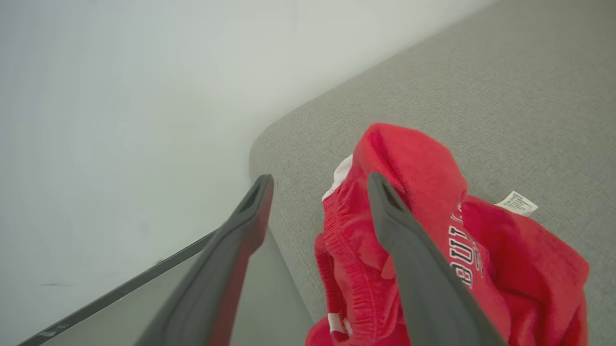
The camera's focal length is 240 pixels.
<question>Out of the surface at (455, 107) and the surface at (202, 196), which one is the farther away?</question>
<answer>Of the surface at (455, 107) and the surface at (202, 196), the one with the larger depth is the surface at (202, 196).</answer>
<question>what is distance of the surface at (575, 239) to the camera</question>
<answer>Seen from the camera, the surface at (575, 239) lies at a depth of 22.9 centimeters.</answer>
<question>Find the distance between the surface at (87, 44) and the camera.</question>
<answer>In this image, the depth of the surface at (87, 44) is roughly 31.3 centimeters.</answer>
<question>Work out whether the surface at (210, 171) or the surface at (555, 205) is the more distant one.</question>
<answer>Of the two, the surface at (210, 171) and the surface at (555, 205), the farther is the surface at (210, 171).</answer>
